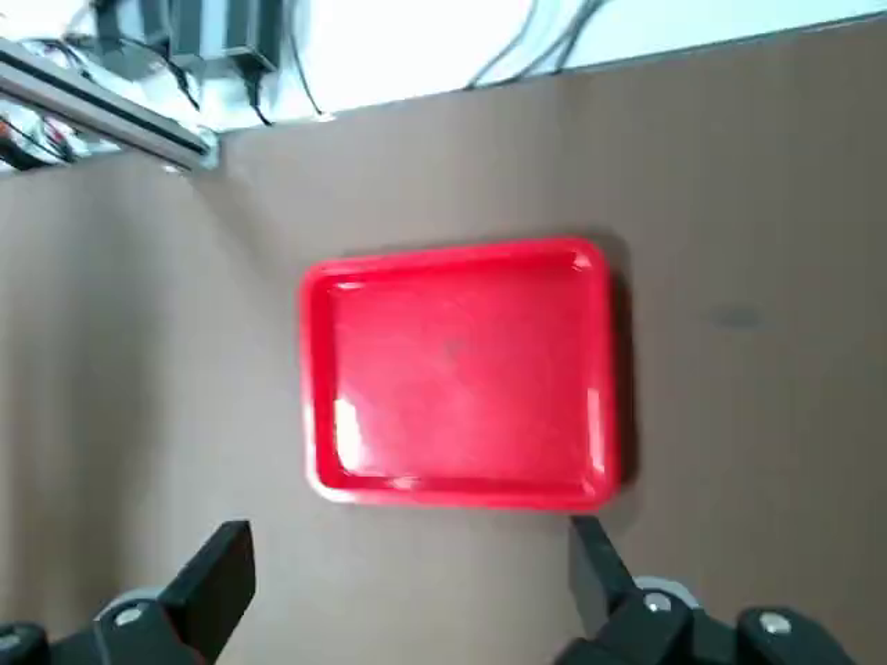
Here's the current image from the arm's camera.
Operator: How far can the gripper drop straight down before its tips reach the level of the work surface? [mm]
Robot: 411
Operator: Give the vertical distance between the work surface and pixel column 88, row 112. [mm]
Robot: 165
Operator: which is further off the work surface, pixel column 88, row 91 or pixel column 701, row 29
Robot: pixel column 88, row 91
